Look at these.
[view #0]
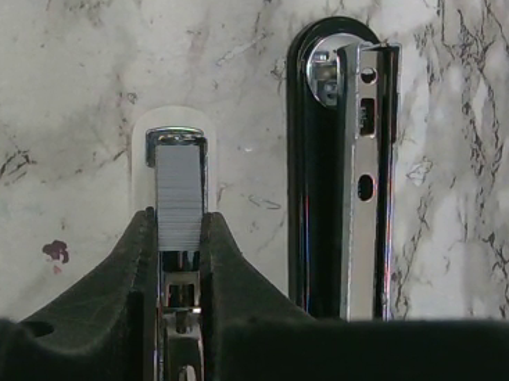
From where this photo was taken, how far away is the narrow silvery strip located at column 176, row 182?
Roughly 15.5 centimeters from the viewpoint.
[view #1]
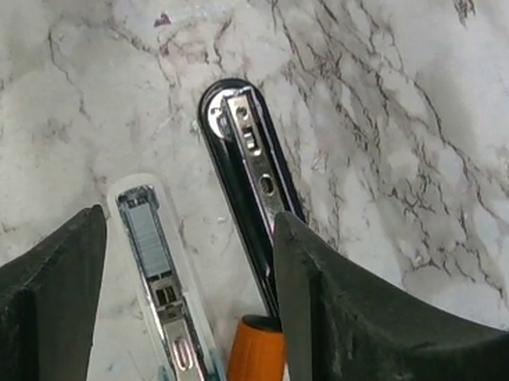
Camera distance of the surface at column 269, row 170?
Roughly 26.6 centimeters.
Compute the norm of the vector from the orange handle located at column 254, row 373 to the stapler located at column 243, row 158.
roughly 10.1 centimeters
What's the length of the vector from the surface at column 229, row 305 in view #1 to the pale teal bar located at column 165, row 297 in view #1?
Close to 4.3 centimeters.
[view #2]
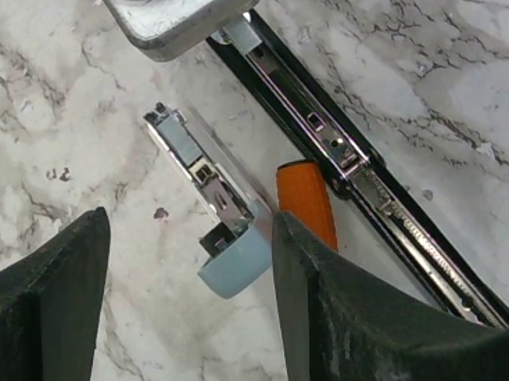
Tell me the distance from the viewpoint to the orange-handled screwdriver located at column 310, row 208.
Maybe 28.6 centimeters.
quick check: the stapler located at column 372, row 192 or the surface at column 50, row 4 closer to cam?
The stapler located at column 372, row 192.
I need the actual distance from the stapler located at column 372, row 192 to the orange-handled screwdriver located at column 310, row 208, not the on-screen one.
Close to 3.2 centimeters.
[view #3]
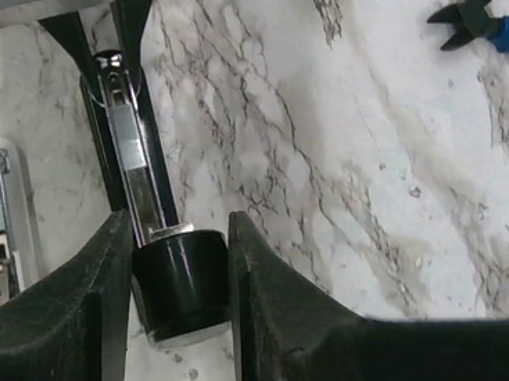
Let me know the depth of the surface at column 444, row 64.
Close to 35.0 centimeters.
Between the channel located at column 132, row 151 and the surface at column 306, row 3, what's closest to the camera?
Closer: the channel located at column 132, row 151
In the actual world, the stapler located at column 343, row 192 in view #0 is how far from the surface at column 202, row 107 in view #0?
I get 5.8 centimeters.
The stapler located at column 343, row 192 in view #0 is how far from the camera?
I'd estimate 18.6 centimeters.
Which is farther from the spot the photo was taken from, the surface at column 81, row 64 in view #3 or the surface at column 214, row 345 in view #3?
That would be the surface at column 214, row 345 in view #3.
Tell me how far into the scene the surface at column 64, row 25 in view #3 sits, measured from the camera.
22.0 centimeters from the camera.
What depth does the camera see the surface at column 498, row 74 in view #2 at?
It's roughly 29.8 centimeters from the lens.
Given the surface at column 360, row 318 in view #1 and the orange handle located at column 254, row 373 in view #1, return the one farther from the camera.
The orange handle located at column 254, row 373 in view #1, it's more distant.
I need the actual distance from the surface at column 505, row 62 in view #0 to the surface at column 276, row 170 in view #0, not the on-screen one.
Around 10.5 centimeters, point to point.
